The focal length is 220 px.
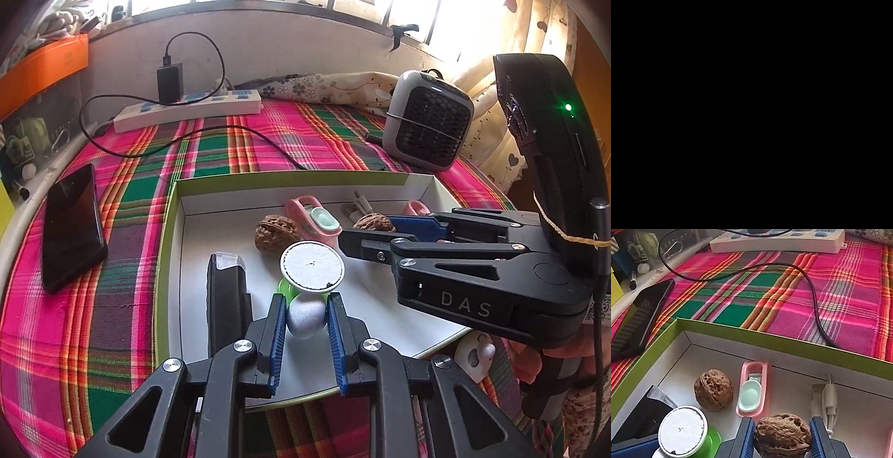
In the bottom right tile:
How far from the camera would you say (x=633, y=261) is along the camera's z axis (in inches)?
19.77

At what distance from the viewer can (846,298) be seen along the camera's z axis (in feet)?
0.70

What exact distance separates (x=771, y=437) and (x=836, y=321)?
0.440 ft

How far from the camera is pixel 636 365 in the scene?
0.544ft

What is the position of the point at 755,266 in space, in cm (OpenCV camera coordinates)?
(0.3, -11.3, 30.3)

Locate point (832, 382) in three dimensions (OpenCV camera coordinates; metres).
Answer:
(0.053, 0.026, 0.134)

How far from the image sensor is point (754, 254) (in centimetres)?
35.6

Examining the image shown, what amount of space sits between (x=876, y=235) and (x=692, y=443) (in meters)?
0.40

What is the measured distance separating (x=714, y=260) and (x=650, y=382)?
281 mm

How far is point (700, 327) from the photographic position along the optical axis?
18.5cm

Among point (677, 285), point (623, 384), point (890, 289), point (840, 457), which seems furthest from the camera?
point (677, 285)

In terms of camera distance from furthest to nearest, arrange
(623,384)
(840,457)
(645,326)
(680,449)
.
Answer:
(645,326)
(623,384)
(680,449)
(840,457)

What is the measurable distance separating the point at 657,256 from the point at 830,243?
0.39m

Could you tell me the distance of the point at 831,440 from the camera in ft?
0.28

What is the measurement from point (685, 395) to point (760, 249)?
0.29 meters

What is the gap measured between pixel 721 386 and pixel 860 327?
13.1 cm

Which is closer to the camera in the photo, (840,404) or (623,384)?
(840,404)

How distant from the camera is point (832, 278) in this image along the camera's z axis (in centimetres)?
24.5

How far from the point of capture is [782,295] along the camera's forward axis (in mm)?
238

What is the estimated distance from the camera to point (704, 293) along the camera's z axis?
11.56 inches

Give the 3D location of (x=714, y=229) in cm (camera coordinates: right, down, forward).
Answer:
(-11.1, -31.7, 53.8)

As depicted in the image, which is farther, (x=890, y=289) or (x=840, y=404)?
(x=890, y=289)

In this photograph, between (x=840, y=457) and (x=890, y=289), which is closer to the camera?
(x=840, y=457)
